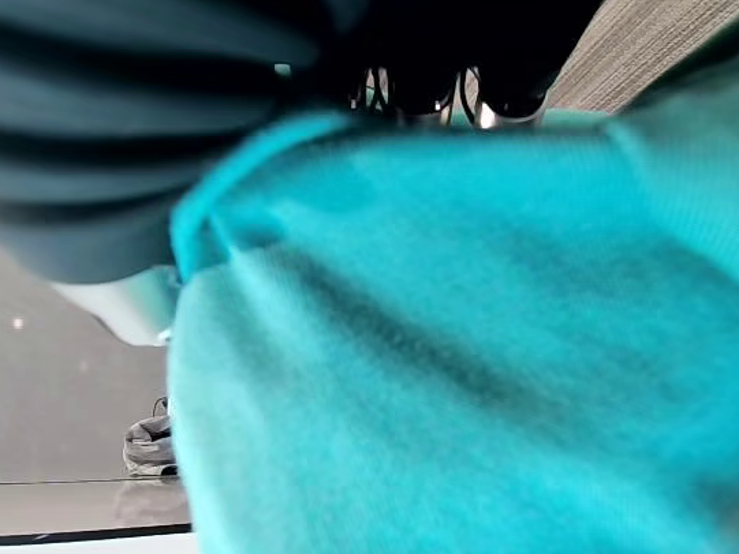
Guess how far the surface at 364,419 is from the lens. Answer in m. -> 0.058
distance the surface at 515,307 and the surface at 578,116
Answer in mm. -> 29
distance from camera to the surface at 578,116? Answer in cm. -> 6.1
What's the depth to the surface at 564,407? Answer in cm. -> 5.6
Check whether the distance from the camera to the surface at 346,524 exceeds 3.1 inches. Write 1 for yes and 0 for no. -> 0
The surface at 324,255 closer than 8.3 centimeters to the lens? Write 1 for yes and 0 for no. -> 1
